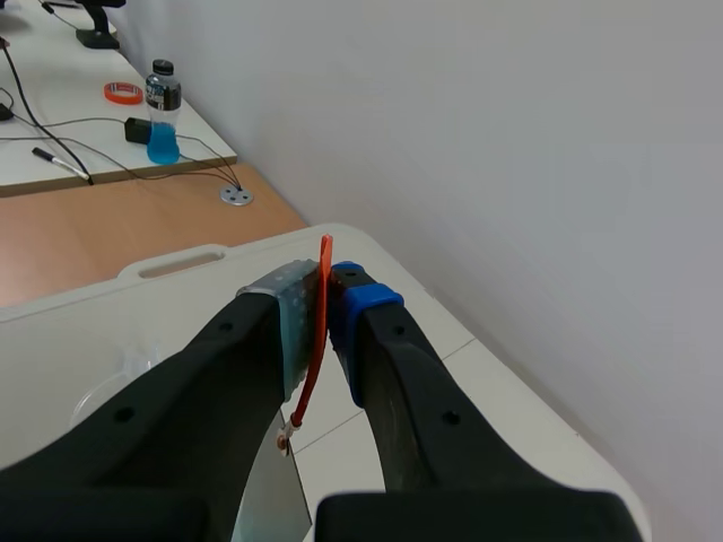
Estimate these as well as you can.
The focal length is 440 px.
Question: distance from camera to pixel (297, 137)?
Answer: 94.3 cm

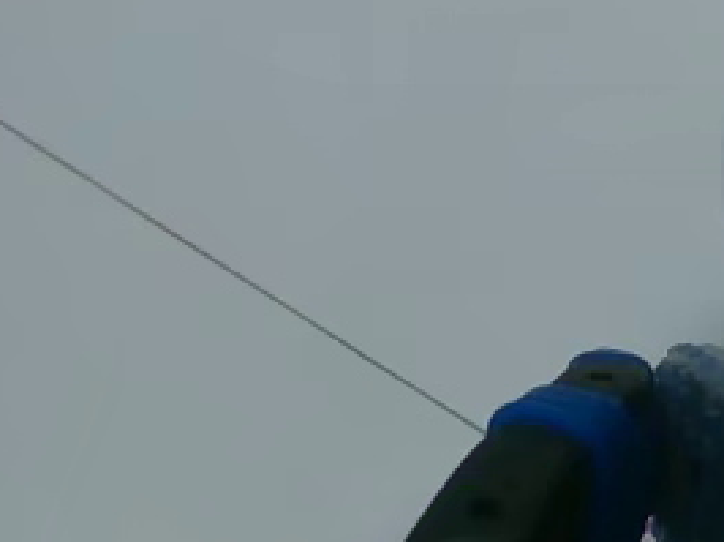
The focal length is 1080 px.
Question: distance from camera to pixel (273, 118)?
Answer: 36.2 cm

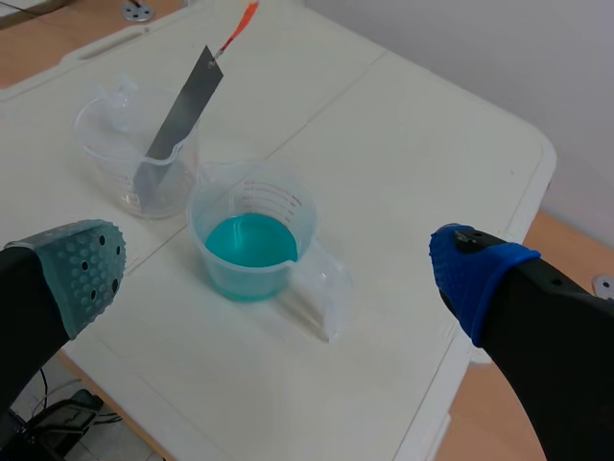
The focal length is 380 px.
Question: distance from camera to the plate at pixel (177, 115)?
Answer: 30.5 cm

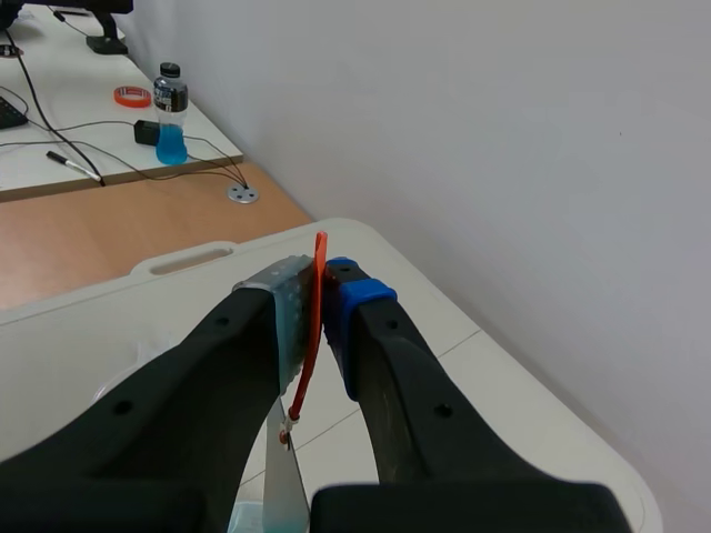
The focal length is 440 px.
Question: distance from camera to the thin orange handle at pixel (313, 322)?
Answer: 12.5 cm

